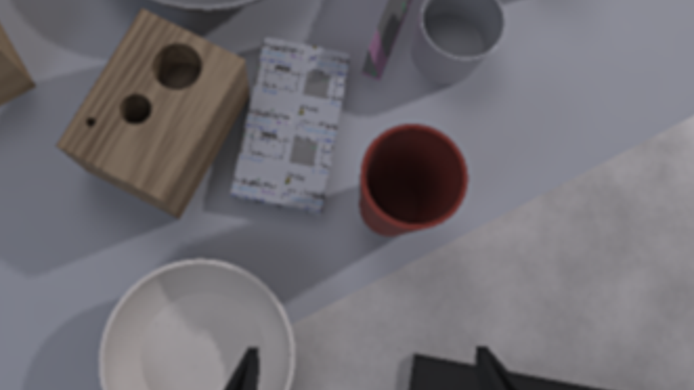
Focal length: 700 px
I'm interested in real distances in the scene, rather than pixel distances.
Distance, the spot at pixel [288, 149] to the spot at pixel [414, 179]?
94 millimeters.

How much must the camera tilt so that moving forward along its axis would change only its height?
12 degrees.

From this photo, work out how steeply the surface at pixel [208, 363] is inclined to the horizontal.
0 degrees.

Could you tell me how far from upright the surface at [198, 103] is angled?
90 degrees.

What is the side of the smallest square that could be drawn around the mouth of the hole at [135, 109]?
21 millimeters.

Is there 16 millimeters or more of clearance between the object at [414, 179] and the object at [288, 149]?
Yes.

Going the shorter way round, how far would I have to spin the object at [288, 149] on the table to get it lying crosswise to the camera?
80 degrees.

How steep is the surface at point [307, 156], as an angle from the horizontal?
0 degrees.

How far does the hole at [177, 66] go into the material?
35 millimeters.

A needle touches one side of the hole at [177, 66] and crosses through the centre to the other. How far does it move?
33 millimeters.

